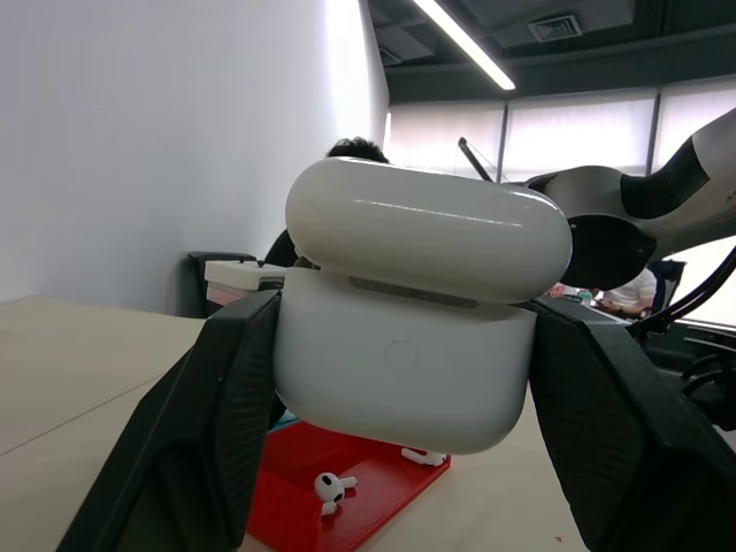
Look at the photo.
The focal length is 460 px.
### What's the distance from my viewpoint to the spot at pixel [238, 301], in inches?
3.5 in

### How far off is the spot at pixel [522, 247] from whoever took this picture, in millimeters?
75 mm

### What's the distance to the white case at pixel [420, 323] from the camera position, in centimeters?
8.4 cm

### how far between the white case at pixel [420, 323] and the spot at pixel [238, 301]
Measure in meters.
0.036 m

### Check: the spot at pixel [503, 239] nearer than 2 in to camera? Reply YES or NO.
NO

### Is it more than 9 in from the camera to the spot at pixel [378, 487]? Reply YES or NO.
YES

